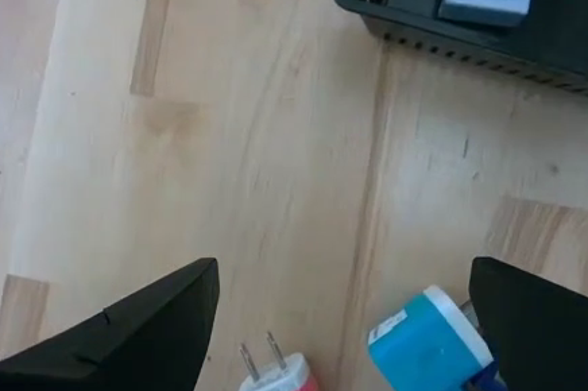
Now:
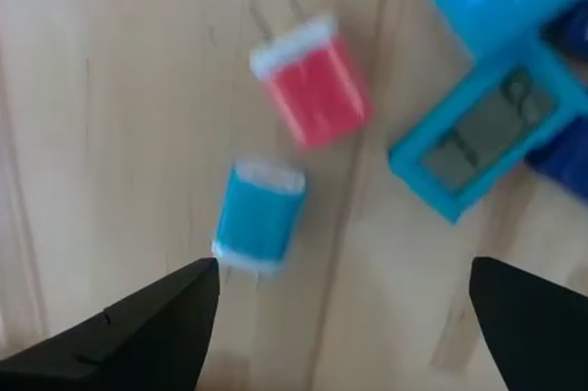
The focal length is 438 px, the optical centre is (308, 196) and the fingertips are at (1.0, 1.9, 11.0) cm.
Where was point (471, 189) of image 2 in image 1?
out of view
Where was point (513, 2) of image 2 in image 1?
[432, 372]
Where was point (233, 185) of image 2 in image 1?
out of view
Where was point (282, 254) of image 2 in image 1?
out of view
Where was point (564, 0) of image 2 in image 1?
[468, 373]
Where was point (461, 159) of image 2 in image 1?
out of view
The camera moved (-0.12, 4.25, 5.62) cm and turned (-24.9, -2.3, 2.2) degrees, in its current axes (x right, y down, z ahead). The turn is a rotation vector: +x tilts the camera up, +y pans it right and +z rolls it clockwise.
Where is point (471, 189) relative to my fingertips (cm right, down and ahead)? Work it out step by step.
Match in image 1: out of view, so can't triangulate
Depth by eye ≈ 15.8 cm
Right of the camera = (x - centre x) × depth / focal length = (471 - 308) × 15.8 / 438 = 5.9 cm
Down from the camera = (y - centre y) × depth / focal length = (189 - 196) × 15.8 / 438 = -0.3 cm
Offset = (right, down, depth) - fingertips = (5.9, -0.3, 15.8) - (1.0, 1.9, 11.0) = (4.9, -2.2, 4.8) cm
Between the fingers? no
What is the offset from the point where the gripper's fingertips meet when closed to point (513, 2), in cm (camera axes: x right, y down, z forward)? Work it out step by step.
Match in image 1: (432, 372)
Lens distortion: small
Without the rotation = (432, 372) rotated by (24.9, 2.3, -2.2) degrees = (445, 169)
Parallax in y = 169 - 2 = 167 px
Pixels from centre = 169 - 196 = -27 px
Depth = (focal length × move down - pixels from centre × move ahead) / parallax = (438 × 4.25 - (-27) × 5.62) / 167 = (1861.5 - (-151.74)) / 167 = 2013.24 / 167 = 12.1 cm
Right of the camera = (x - centre x) × depth / focal length = (513 - 308) × 12.1 / 438 = 5.7 cm
Down from the camera = (y - centre y) × depth / focal length = (2 - 196) × 12.1 / 438 = -5.4 cm
Offset = (right, down, depth) - fingertips = (5.7, -5.4, 12.1) - (1.0, 1.9, 11.0) = (4.7, -7.3, 1.1) cm
Between the fingers? no
